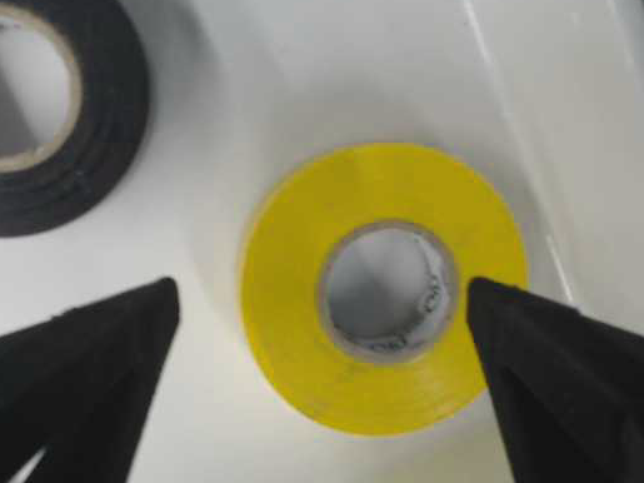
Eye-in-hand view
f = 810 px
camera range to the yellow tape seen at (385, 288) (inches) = 8.4
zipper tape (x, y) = Not in view.
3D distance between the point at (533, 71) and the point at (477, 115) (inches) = 0.7
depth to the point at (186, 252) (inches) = 8.4
